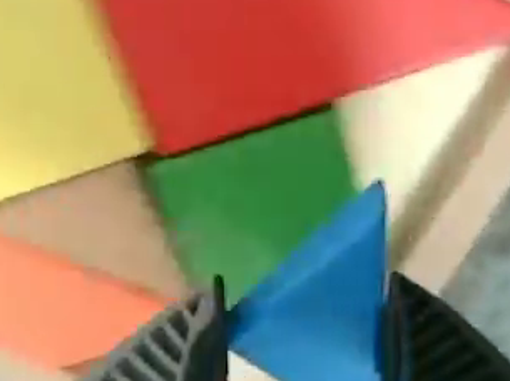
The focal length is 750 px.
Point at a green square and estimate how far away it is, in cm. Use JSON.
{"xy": [244, 199], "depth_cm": 13.8}
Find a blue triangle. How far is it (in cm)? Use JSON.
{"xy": [308, 325], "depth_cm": 12.4}
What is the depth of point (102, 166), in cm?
13.4
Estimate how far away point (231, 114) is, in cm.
13.0
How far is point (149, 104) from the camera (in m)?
0.129
